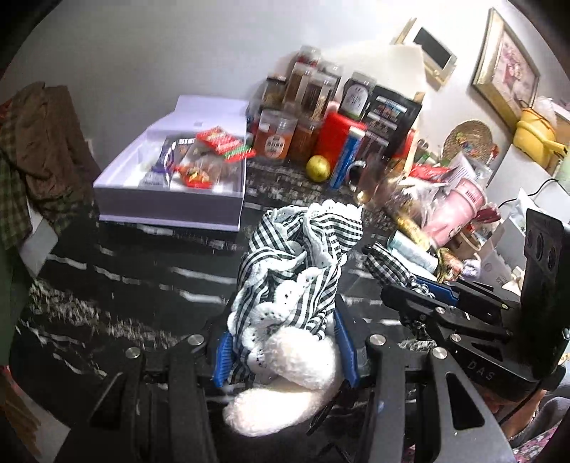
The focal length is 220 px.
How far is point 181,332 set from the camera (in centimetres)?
18.3

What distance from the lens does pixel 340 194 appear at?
47.1 centimetres

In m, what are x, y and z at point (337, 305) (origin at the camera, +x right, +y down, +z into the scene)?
(0.026, 0.032, 0.102)

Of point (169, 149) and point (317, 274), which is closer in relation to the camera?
point (317, 274)

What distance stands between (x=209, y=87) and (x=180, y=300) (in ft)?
2.07

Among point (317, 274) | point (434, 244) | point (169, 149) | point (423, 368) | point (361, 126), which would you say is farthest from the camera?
point (361, 126)

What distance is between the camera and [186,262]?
24.3cm

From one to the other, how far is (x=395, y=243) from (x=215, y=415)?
1.240ft

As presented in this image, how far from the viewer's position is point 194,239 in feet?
0.89

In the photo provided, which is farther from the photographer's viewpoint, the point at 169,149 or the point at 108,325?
the point at 169,149

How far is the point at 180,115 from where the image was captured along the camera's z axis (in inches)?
18.03

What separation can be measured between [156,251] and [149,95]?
2.067 ft

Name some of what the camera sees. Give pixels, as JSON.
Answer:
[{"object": "lace-edged checked cloth", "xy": [299, 263]}]

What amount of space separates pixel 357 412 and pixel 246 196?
352 millimetres

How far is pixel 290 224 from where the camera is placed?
10.3cm

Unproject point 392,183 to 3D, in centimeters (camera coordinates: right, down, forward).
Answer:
(23.5, -12.5, 42.1)

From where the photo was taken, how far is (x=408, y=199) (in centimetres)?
40.5

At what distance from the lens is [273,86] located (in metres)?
0.50
